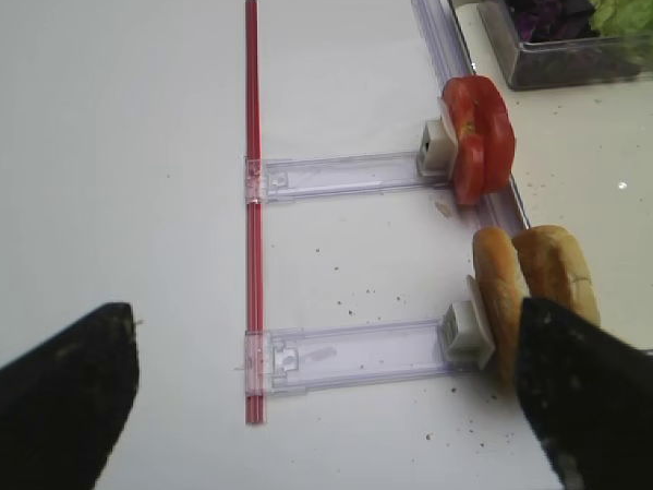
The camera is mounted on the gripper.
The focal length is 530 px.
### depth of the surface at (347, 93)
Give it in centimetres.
Approx. 44.8cm

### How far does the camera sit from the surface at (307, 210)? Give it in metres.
Approx. 0.392m

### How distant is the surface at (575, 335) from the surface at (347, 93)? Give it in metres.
Approx. 0.380m

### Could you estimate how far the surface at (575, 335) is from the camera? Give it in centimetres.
Approx. 9.8cm

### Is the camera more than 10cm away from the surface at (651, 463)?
Nope

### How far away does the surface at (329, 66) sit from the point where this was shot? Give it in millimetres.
Approx. 465mm

